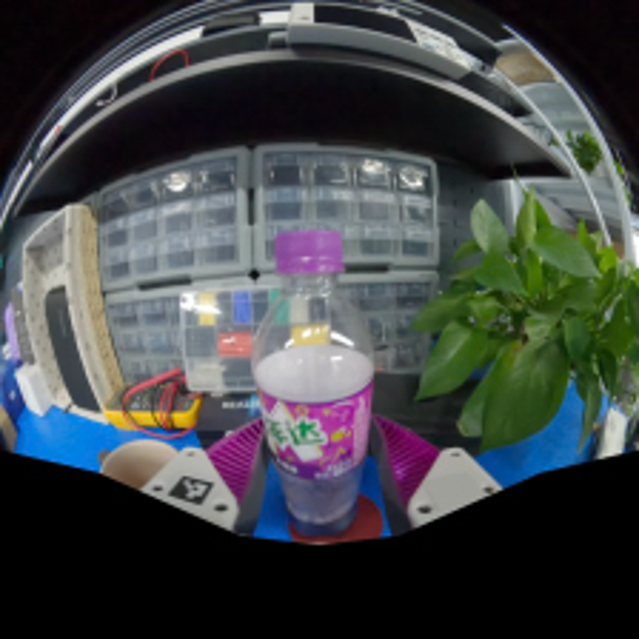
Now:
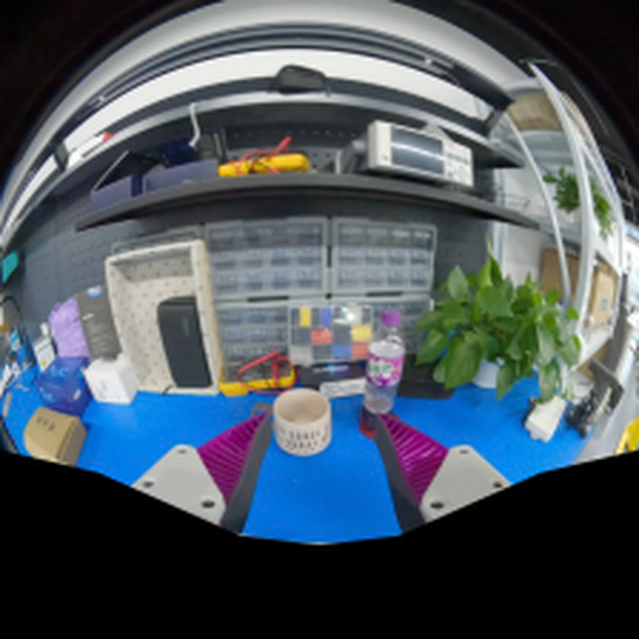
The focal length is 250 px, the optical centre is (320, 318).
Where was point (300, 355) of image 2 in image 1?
[203, 376]
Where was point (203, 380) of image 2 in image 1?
[91, 402]
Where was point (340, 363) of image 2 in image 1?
hidden
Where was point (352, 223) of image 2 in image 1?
[288, 152]
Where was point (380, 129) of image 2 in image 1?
out of view
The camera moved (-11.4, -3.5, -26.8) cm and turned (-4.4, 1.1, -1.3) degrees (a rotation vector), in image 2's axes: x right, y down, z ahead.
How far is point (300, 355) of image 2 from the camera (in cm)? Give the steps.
Same point in image 1: (203, 376)
Lens distortion: too large to triangulate
Estimated depth ≈ 56.2 cm
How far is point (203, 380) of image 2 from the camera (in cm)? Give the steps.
Same point in image 1: (91, 402)
Lens distortion: too large to triangulate
Estimated depth ≈ 52.6 cm
